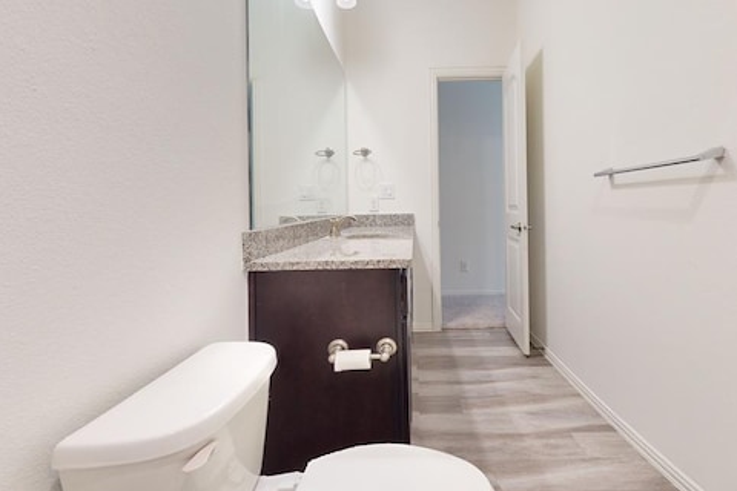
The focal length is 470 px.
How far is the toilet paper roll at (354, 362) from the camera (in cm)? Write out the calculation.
Endpoints: (332, 363), (372, 360)
Real size ≈ 10.8 cm
Size in pixels = √((372 − 332)² + (363 − 360)²) = 40 px
Depth = focal length × real size ÷ size in pixels = 470 × 10.8 ÷ 40 = 126.9 cm
